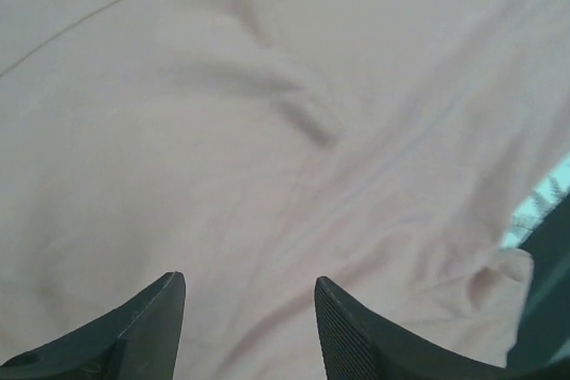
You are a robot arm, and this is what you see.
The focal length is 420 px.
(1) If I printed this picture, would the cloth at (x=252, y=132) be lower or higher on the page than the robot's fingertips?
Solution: higher
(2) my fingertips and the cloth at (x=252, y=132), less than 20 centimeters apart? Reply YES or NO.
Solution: YES
